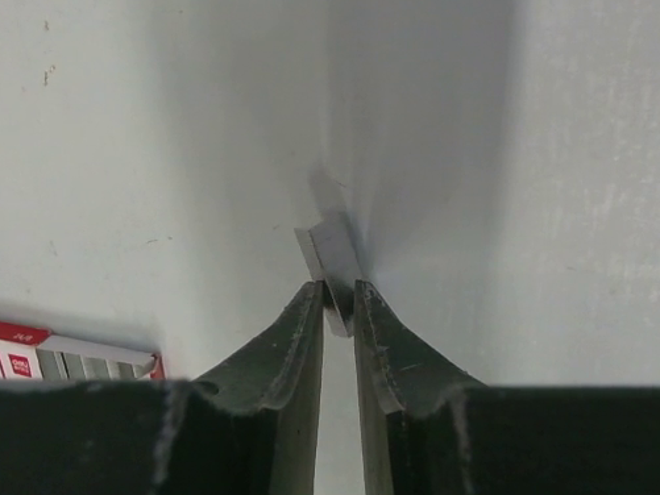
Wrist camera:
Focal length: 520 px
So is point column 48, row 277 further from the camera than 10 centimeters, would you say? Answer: Yes
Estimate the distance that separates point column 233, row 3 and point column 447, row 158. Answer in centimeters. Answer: Approx. 7.0 centimeters
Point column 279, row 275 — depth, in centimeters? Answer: Approx. 16.8 centimeters
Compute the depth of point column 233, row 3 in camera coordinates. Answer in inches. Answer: Approx. 5.3 inches
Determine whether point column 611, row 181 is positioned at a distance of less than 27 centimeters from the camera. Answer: Yes
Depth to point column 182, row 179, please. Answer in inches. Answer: Approx. 6.5 inches
